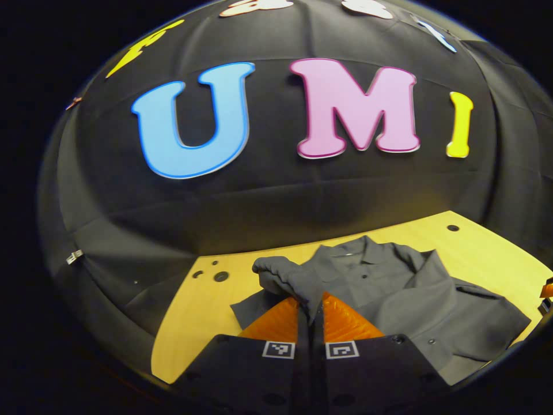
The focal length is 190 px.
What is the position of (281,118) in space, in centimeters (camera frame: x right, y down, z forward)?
(0.3, -23.9, 39.3)

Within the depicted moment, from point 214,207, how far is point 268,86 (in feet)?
1.264

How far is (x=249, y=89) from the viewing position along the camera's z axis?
356 millimetres

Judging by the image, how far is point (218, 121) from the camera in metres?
0.384

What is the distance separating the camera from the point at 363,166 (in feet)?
1.501

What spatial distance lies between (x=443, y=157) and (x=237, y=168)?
68.6cm

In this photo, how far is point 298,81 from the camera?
34.8 cm

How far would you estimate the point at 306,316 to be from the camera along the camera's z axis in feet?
0.317

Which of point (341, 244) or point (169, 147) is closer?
point (169, 147)

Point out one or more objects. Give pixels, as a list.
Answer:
- shirt (404, 288)

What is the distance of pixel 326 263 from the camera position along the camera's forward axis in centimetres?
48.4

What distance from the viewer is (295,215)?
0.541 meters

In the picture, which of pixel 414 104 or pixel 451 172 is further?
pixel 451 172

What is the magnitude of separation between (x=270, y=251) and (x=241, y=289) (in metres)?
0.195

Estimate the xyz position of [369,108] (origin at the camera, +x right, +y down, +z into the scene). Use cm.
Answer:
(22.6, -29.8, 37.1)

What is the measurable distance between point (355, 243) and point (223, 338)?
558mm

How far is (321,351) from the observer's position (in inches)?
2.26

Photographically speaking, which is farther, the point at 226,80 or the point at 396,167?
the point at 396,167
